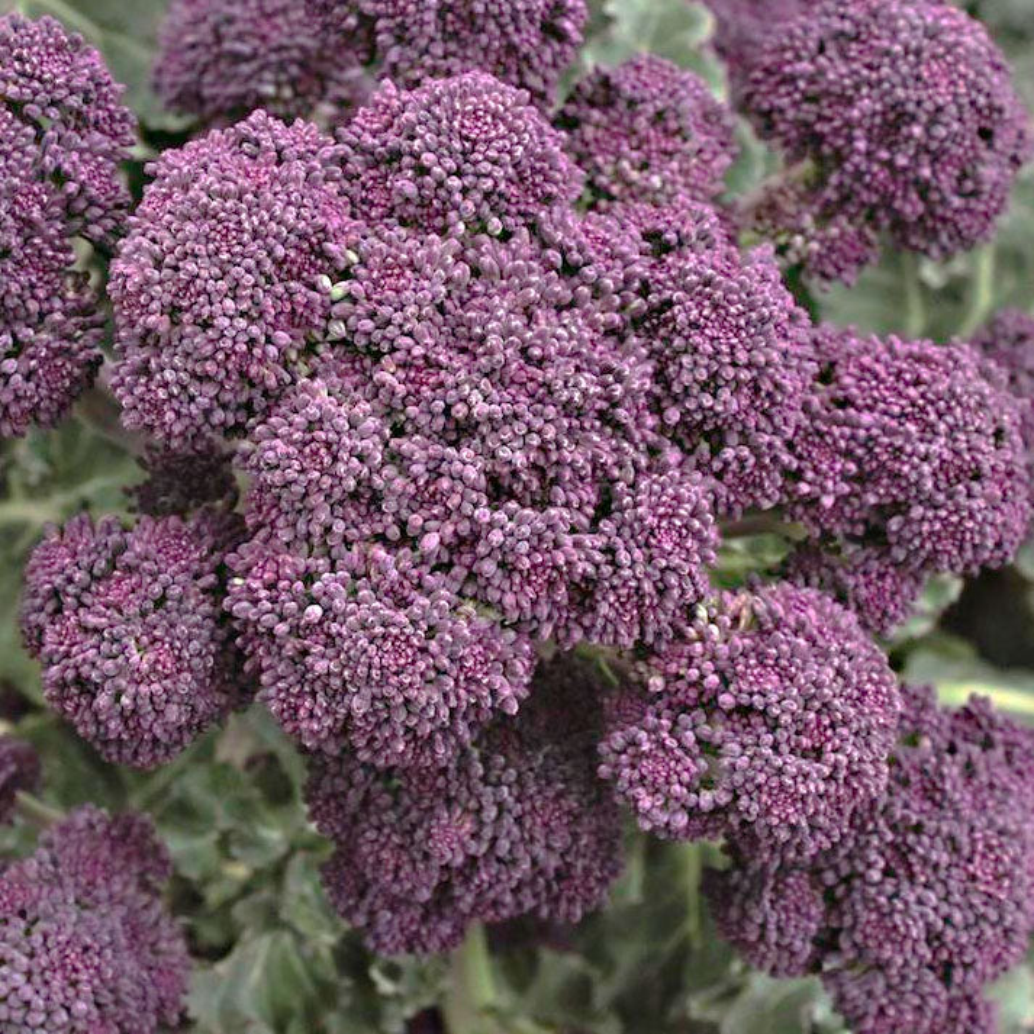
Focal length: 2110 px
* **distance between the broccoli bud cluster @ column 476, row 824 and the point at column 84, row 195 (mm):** 103
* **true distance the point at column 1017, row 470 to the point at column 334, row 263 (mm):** 102
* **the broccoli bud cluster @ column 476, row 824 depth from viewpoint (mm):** 298
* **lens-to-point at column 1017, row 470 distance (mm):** 303
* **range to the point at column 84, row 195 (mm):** 287
